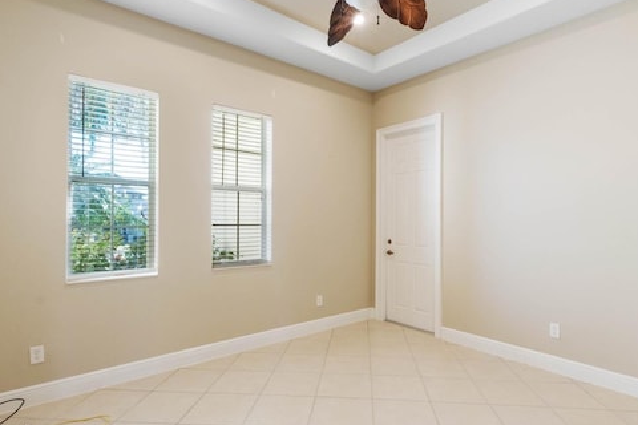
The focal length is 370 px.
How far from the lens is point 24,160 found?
263cm

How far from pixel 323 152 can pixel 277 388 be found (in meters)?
2.51

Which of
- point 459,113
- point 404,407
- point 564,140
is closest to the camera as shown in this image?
point 404,407

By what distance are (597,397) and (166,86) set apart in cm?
408

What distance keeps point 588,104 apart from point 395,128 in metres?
1.99

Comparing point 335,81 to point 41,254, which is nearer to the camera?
point 41,254

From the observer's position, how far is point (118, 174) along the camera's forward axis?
303 centimetres

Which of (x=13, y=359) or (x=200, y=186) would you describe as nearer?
(x=13, y=359)

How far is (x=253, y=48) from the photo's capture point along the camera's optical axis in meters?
3.64

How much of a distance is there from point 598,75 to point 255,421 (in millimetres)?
3515

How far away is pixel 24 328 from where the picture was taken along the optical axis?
260 cm

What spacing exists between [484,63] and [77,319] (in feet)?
13.4

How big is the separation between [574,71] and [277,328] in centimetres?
353

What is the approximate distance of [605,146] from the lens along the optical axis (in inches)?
108

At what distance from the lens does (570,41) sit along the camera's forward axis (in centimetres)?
296

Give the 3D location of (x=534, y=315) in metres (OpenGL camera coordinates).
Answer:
(1.88, -0.90, -3.13)

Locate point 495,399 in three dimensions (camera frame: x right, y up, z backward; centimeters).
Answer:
(126, -133, -255)

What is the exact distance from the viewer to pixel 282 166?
392 centimetres

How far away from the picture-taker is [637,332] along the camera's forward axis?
2.56 m

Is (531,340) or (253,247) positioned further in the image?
(253,247)

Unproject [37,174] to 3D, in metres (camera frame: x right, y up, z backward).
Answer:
(-1.91, 0.25, -2.67)

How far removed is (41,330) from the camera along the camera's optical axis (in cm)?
266

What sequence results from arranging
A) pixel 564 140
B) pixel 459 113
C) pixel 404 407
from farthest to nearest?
1. pixel 459 113
2. pixel 564 140
3. pixel 404 407
